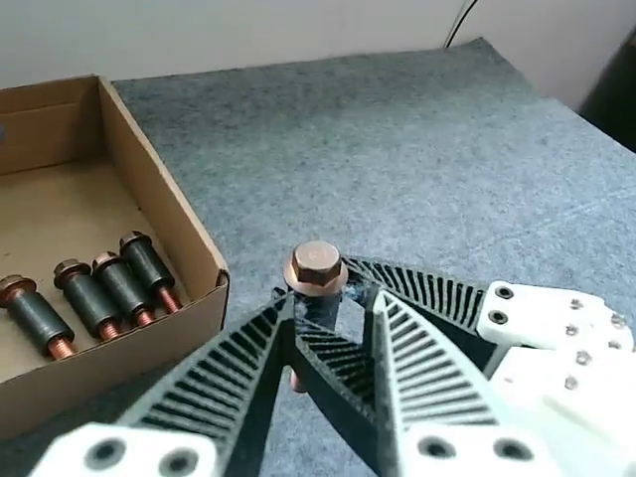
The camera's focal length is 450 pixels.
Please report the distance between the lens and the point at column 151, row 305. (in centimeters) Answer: Roughly 26.2 cm.
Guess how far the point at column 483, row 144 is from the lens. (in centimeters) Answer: Somewhere near 45.9 cm.
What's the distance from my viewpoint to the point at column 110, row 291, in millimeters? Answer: Approximately 262 mm.
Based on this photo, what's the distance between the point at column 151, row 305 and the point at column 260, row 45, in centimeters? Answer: approx 34.5 cm
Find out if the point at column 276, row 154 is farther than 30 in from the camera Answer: no
